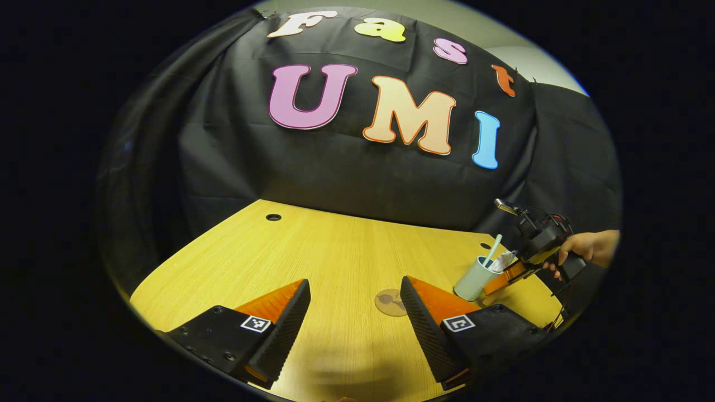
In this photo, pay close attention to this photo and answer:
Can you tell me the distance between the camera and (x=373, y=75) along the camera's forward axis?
48.7cm

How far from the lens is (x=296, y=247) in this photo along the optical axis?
0.440 metres

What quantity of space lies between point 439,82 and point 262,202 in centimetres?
92.6

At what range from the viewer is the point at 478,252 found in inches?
22.36

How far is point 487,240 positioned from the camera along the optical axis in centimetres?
69.3

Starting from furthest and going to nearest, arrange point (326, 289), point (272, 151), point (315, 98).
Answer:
point (272, 151), point (315, 98), point (326, 289)

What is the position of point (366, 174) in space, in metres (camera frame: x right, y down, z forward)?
(0.034, -0.122, 0.642)

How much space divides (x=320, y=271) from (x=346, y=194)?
0.371 meters

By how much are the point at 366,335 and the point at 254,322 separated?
254 mm

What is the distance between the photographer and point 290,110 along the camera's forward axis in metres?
0.512

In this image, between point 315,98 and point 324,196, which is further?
point 324,196

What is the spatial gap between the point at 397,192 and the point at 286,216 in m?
0.428

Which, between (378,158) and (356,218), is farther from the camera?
(356,218)

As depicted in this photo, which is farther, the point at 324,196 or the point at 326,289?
the point at 324,196

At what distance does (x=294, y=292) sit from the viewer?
111mm

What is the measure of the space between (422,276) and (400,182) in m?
0.401

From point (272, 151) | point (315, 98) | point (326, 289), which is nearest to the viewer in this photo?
point (326, 289)

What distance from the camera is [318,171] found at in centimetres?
62.4

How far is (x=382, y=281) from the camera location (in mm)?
373

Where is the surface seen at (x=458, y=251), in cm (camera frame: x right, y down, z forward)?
(36.6, 19.5, 55.1)

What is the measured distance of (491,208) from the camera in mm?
748

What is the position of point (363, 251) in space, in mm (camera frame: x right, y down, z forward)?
(20, 152, 486)

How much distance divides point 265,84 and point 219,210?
25.02 inches
